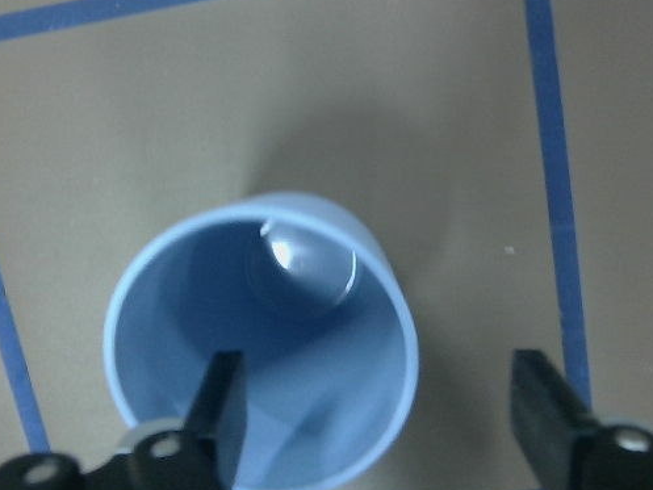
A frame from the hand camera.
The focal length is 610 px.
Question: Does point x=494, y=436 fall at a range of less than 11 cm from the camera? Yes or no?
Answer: no

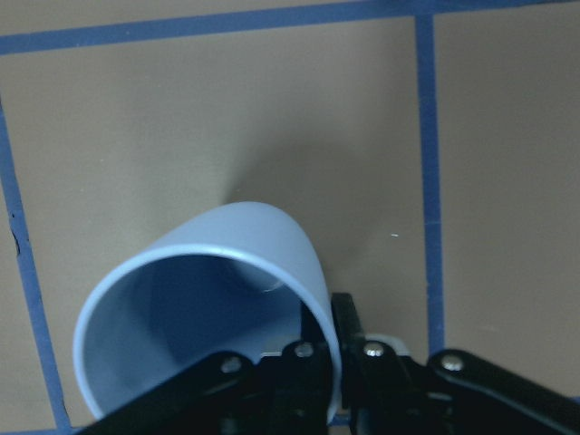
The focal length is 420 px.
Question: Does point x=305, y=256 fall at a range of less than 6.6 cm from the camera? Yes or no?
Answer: no

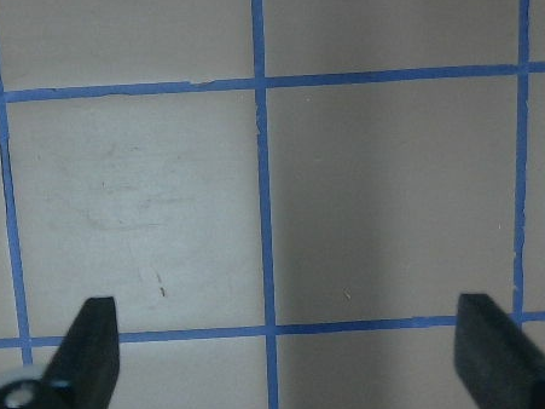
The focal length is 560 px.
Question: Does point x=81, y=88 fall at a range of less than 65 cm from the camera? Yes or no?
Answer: yes

